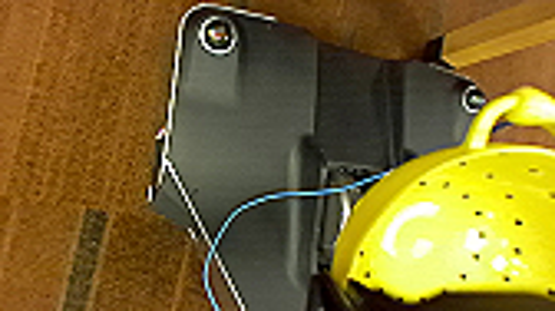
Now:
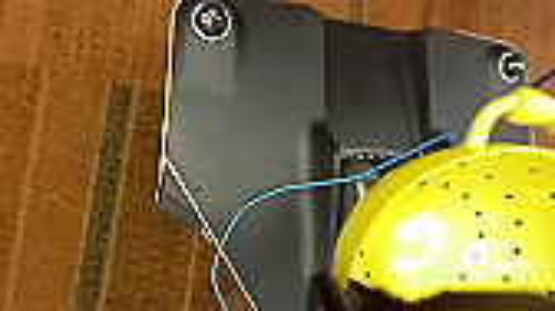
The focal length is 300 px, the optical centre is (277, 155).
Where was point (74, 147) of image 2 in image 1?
[41, 275]
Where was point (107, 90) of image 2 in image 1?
[80, 218]
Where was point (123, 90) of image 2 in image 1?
[98, 217]
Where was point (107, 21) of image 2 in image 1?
[86, 149]
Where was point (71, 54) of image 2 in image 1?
[45, 183]
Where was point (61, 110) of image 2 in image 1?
[30, 240]
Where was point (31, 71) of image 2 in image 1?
[1, 201]
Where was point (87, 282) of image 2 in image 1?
out of view
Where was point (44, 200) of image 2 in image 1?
out of view
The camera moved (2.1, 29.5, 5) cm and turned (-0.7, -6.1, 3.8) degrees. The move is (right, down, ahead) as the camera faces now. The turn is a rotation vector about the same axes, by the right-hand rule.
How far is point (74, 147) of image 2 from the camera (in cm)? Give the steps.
In image 1: (41, 275)
Lens distortion: small
With the camera's turn undone = (41, 275) rotated by (0.7, 6.1, -3.8) degrees = (97, 276)
Disparity in y = 276 - 147 = 129 px
Pixels from centre = 276 - 155 = 121 px
Depth = (focal length × move down - pixels from centre × move ahead) / disparity = (300 × 29.5 - 121 × 5) / 129 = (8850 - 605) / 129 = 8245 / 129 = 63.9 cm
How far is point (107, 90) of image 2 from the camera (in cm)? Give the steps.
In image 1: (80, 218)
Lens distortion: small
With the camera's turn undone = (80, 218) rotated by (0.7, 6.1, -3.8) degrees = (127, 222)
Disparity in y = 222 - 90 = 132 px
Pixels from centre = 222 - 155 = 67 px
Depth = (focal length × move down - pixels from centre × move ahead) / disparity = (300 × 29.5 - 67 × 5) / 132 = (8850 - 335) / 132 = 8515 / 132 = 64.5 cm
